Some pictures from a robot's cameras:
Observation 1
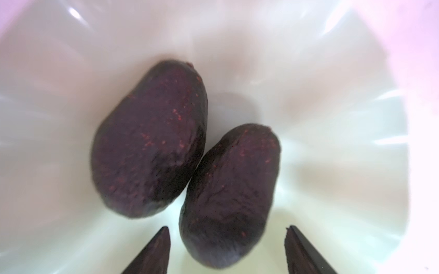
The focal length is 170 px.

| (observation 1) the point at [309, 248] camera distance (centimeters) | 7 |
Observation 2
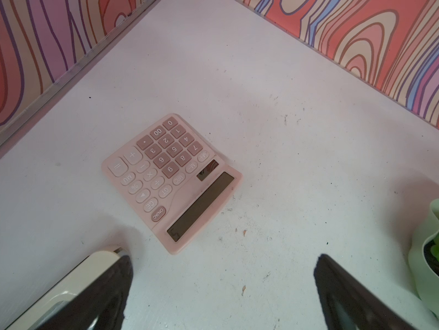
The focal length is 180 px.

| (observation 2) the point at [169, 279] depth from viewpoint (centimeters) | 22 |
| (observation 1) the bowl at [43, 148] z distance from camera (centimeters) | 10 |
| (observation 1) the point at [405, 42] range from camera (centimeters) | 15 |
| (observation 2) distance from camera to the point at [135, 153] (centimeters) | 24 |
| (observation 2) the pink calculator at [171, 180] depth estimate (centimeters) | 23 |
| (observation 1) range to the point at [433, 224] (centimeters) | 17 |
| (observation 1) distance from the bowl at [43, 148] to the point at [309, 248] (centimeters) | 14 |
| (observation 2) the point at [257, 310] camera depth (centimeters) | 23 |
